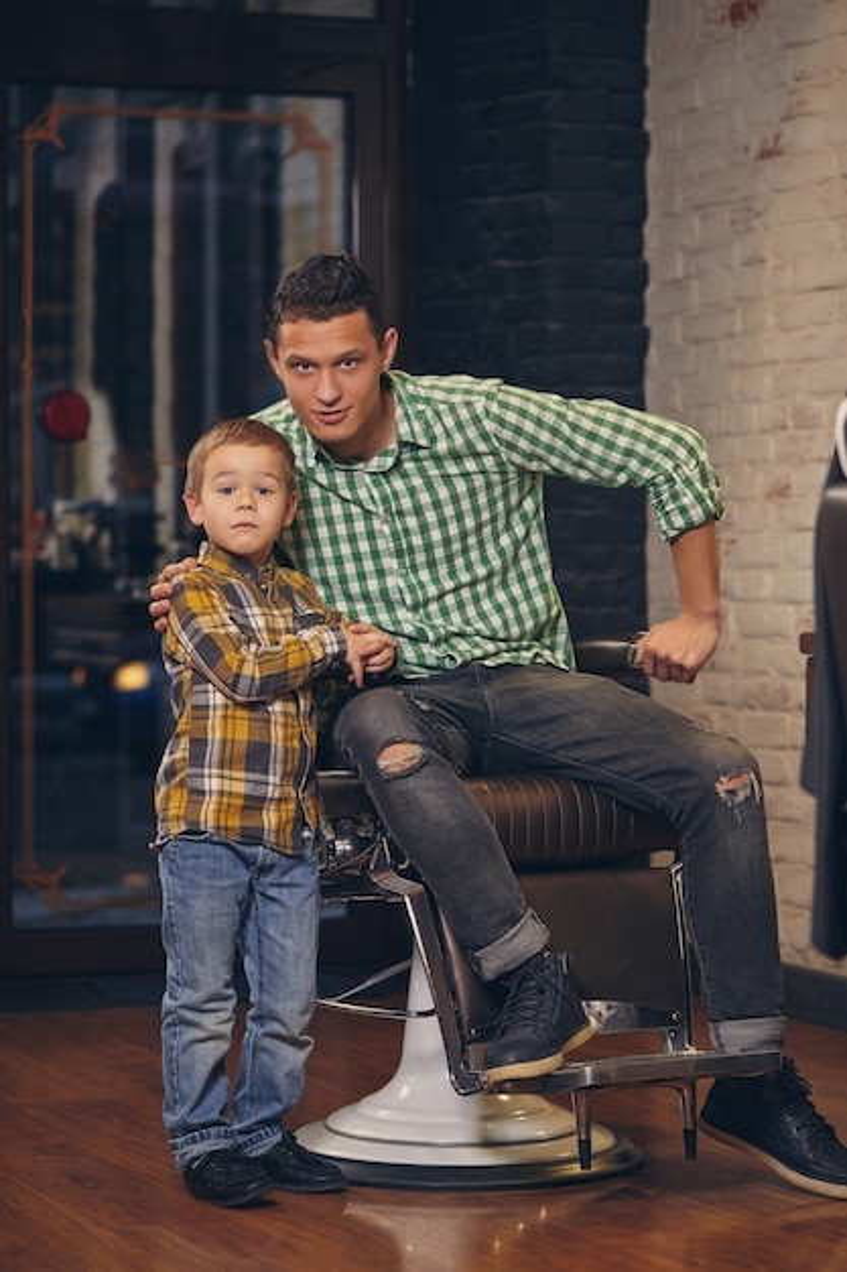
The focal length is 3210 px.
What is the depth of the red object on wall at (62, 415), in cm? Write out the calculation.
Edge pixels: (67, 388), (67, 443)
Actual size ≈ 12.2 cm
Size in the image = 443 - 388 = 55 px
Distance = focal length · actual size / size in the image = 3210 · 12.2 / 55 = 712.0 cm
